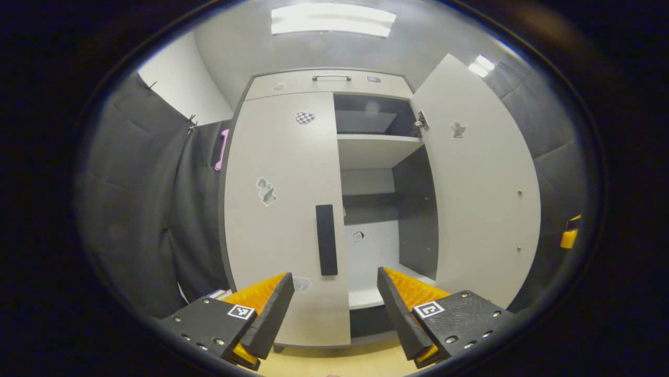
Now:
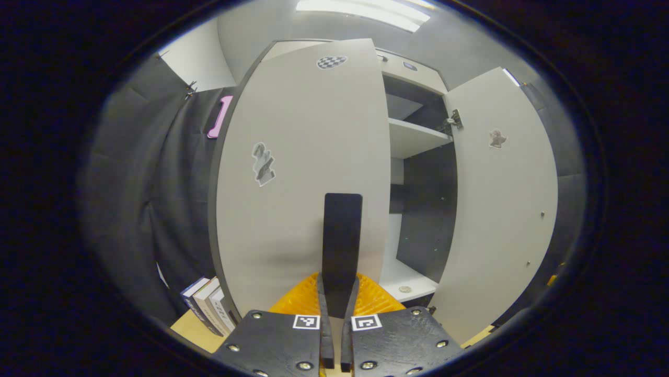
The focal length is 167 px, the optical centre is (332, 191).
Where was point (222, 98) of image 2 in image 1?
[223, 132]
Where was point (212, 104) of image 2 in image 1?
[215, 138]
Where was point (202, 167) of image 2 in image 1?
[217, 196]
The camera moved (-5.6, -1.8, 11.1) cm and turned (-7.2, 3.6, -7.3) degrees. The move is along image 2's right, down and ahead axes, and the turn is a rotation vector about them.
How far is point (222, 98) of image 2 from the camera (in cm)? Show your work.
Match in image 1: (223, 132)
Lens distortion: too large to triangulate
Depth by eye ≈ 62.9 cm
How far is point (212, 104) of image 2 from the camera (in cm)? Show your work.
Match in image 1: (215, 138)
Lens distortion: too large to triangulate
Depth by eye ≈ 61.6 cm
